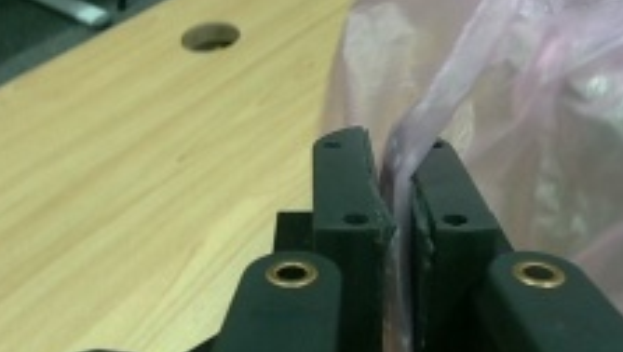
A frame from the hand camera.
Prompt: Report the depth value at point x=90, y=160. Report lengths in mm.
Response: 399 millimeters

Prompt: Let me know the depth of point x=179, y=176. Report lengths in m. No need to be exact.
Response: 0.38 meters

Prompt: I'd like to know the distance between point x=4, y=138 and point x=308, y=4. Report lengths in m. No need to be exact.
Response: 0.27 meters

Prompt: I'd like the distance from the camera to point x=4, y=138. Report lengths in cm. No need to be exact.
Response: 42 centimeters

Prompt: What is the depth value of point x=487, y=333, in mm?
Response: 71 millimeters

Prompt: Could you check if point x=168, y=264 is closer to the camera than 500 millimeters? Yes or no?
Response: Yes

